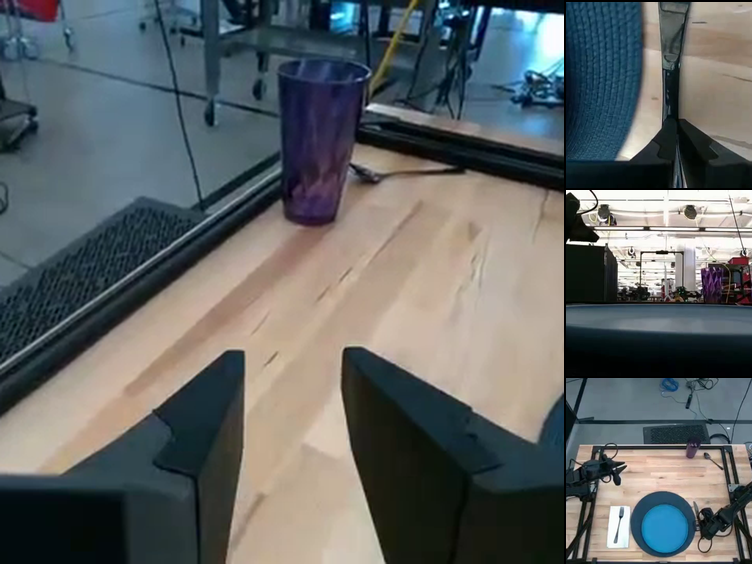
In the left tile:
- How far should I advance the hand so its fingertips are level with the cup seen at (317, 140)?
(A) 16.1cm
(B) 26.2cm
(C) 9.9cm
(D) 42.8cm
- D
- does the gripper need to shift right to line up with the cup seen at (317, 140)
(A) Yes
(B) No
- A
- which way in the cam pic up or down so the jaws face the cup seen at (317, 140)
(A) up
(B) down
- A
